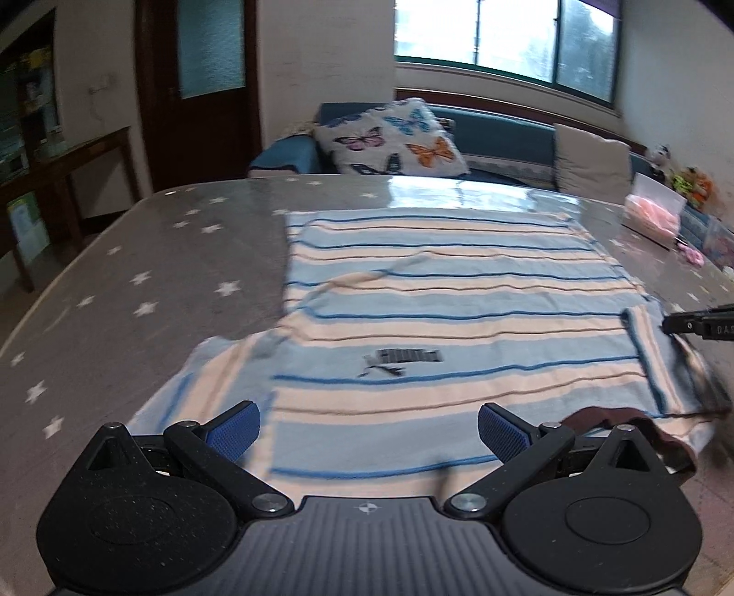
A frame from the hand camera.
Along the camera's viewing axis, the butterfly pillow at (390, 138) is 5 feet out.
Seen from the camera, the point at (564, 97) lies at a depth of 7 feet.
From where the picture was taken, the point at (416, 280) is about 1 foot away.
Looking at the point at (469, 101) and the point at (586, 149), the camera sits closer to the point at (586, 149).
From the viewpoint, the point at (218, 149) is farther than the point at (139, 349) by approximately 6 feet.
